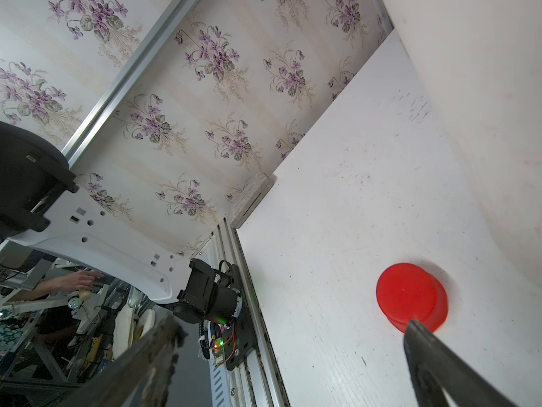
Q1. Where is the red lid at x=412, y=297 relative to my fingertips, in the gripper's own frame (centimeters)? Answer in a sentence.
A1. In the end effector's own frame, reaching the red lid at x=412, y=297 takes a move of 13.4 centimeters right, 10.9 centimeters down and 11.7 centimeters forward.

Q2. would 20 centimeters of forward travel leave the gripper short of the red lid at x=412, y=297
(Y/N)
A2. N.

